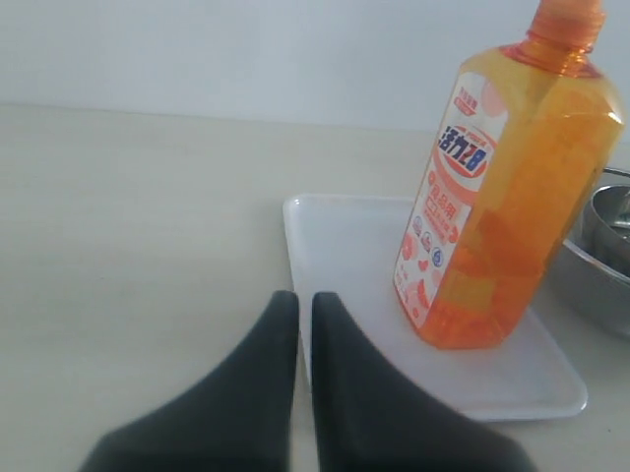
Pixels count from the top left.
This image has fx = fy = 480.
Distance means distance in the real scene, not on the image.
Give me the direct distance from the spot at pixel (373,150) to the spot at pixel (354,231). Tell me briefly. I get 7.7 inches.
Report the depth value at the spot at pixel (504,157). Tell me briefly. It's about 11.0 inches away.
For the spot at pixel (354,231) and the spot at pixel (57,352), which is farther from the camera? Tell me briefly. The spot at pixel (354,231) is further away.
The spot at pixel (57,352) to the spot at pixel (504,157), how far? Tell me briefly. approx 12.0 inches
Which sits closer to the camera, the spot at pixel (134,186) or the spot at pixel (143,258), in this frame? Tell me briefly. The spot at pixel (143,258) is the nearer one.
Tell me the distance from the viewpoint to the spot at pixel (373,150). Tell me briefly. 25.3 inches or so.
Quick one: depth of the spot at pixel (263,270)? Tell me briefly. It's 16.2 inches away.
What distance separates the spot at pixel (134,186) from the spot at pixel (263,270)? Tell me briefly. They're about 7.1 inches apart.
